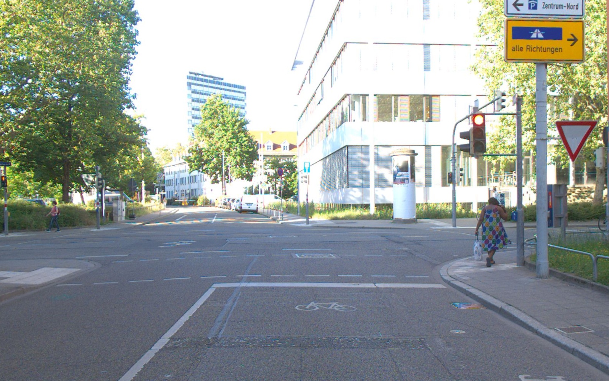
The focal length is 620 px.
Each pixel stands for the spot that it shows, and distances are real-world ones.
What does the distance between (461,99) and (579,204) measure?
1465 centimetres

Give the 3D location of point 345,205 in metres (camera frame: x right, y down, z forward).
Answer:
(3.27, 1.17, 49.30)

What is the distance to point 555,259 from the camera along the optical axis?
1209 centimetres

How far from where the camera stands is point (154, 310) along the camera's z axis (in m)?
8.93

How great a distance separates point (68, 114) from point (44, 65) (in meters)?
9.64

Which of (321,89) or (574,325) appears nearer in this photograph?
(574,325)

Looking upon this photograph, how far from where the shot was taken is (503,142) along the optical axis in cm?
3819

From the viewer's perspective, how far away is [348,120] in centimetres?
4746

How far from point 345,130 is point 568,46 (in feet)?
118

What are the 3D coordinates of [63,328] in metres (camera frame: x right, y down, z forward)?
(-3.05, 1.67, 7.93)

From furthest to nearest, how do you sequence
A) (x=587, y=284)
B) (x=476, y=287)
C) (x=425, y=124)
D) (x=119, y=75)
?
(x=425, y=124) → (x=119, y=75) → (x=476, y=287) → (x=587, y=284)

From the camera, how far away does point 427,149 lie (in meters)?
47.6

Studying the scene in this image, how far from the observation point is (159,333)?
731 cm

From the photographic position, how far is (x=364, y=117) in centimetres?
5187

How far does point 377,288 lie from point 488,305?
210cm

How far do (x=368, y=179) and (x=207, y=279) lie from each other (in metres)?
35.7

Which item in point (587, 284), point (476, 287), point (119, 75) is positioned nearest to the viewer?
point (587, 284)

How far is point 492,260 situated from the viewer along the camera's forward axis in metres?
14.1

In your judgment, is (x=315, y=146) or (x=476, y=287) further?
(x=315, y=146)

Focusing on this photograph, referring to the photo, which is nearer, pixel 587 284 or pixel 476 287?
pixel 587 284

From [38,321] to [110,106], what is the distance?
29467 mm

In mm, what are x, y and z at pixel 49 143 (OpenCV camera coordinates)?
(-18957, -3308, 46776)

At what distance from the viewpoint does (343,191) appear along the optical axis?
48466 millimetres
